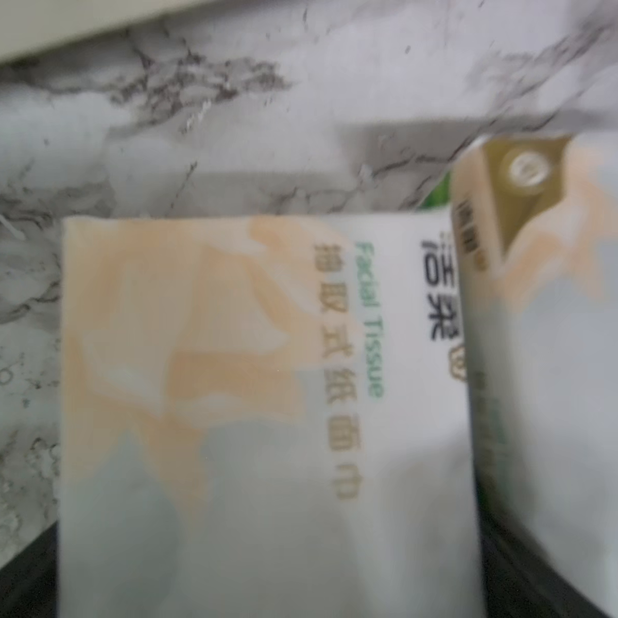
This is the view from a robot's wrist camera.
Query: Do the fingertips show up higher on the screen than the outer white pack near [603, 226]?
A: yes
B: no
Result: B
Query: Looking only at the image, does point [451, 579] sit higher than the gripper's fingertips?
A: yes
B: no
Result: B
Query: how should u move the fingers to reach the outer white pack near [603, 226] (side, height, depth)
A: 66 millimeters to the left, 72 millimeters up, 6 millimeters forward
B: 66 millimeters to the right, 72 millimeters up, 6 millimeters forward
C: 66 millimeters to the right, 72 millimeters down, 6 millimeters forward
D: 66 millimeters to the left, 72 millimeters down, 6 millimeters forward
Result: B
